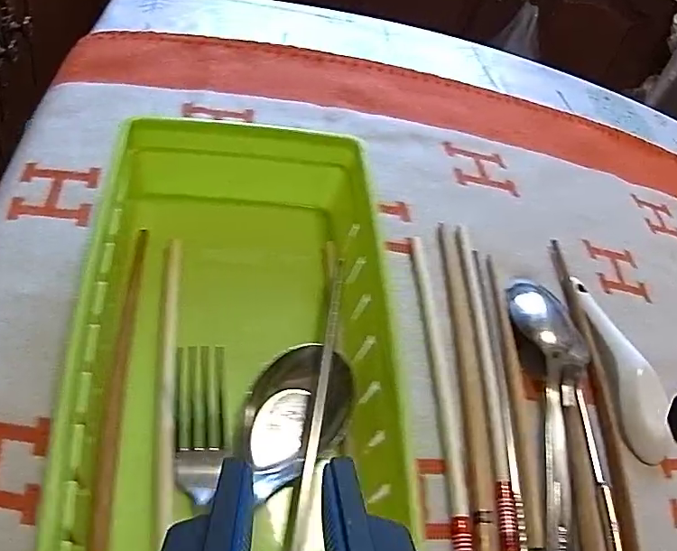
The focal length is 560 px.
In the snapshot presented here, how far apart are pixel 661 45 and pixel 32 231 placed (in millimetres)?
1210

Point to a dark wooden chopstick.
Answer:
(119, 394)

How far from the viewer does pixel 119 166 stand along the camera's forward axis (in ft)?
0.764

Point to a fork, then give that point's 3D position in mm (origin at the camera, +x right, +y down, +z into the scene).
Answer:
(198, 412), at (-56, 55, 214)

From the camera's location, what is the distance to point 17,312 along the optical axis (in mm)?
222

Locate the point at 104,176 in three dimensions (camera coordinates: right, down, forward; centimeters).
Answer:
(-12.8, -5.7, 28.6)

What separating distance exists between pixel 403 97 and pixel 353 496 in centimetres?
35.8

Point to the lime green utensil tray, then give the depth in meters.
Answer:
(92,358), 0.189 meters

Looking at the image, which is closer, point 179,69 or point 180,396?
point 180,396

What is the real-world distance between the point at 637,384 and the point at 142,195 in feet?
0.934

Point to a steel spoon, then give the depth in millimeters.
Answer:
(282,412), 212 millimeters

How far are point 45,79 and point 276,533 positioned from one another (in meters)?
0.652

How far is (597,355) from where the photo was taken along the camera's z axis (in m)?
0.292

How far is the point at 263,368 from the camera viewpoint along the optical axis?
236mm

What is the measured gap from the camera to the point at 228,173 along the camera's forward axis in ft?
0.919

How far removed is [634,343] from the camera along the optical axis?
31.1 centimetres

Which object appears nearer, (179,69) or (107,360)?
(107,360)

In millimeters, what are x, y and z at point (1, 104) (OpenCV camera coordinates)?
(-345, -191, 487)

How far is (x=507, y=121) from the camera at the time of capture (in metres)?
0.427

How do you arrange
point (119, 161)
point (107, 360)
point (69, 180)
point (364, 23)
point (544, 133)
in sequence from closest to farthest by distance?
point (107, 360) < point (119, 161) < point (69, 180) < point (544, 133) < point (364, 23)

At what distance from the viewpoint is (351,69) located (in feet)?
1.369

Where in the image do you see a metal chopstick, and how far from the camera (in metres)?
(313, 448), 0.204 metres
